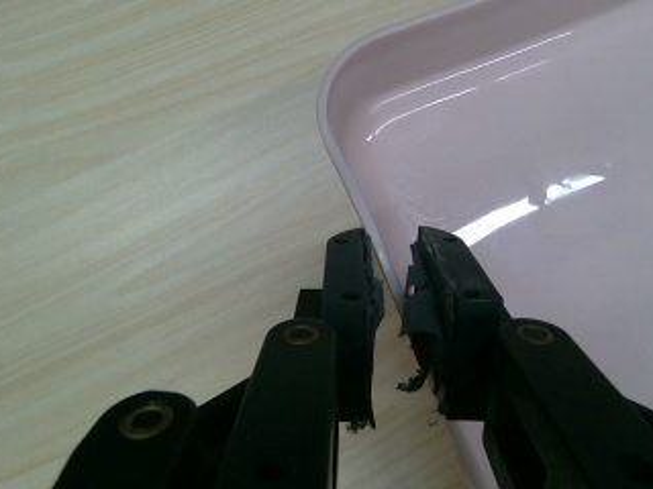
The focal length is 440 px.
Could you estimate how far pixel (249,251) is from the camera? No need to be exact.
approximately 0.21 m
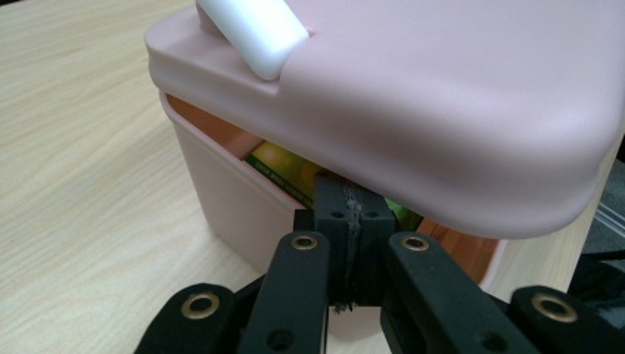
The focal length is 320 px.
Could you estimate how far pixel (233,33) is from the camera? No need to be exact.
approximately 0.09 m
